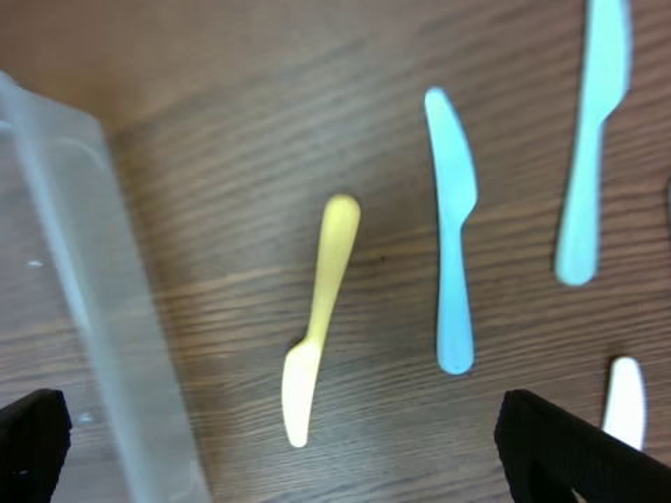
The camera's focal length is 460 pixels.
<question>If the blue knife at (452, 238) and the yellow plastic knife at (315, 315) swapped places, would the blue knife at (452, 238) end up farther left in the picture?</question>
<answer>Yes</answer>
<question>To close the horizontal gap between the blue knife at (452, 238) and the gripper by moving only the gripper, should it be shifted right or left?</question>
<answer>Right</answer>
